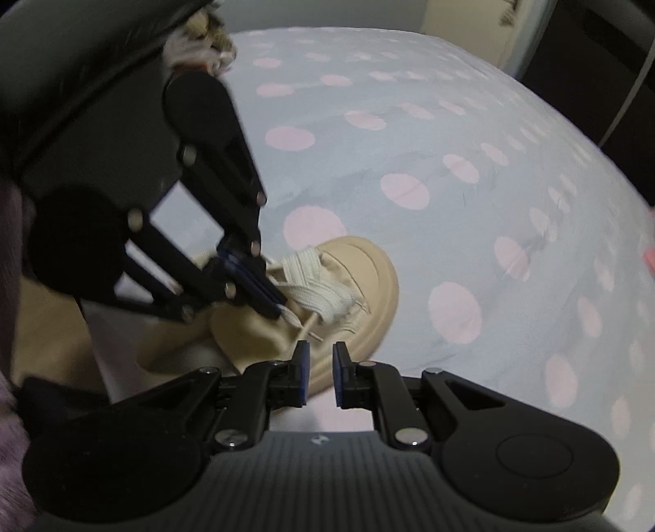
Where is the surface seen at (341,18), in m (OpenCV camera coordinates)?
(0.145, -1.824, 1.599)

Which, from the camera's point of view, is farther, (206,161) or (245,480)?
(206,161)

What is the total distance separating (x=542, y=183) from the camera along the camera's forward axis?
516 millimetres

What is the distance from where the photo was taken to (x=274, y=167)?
395 millimetres

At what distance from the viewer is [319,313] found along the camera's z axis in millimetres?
202

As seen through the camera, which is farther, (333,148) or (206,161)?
(333,148)

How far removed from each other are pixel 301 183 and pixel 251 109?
0.22 meters

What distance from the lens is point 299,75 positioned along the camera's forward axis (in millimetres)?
577

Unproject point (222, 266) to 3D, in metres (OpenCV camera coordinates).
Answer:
(-0.050, -0.005, 0.152)

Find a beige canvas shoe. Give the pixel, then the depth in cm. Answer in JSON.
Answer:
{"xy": [368, 282], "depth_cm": 25.4}

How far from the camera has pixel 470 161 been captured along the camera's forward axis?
48.6cm

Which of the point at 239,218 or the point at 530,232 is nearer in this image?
the point at 239,218

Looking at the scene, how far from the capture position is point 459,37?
177.1 cm

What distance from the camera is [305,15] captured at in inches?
57.30

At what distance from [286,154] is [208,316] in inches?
10.94

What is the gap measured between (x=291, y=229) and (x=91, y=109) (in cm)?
27.0

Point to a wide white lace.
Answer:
(323, 298)

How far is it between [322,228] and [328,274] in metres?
0.11

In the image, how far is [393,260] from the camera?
1.114 feet
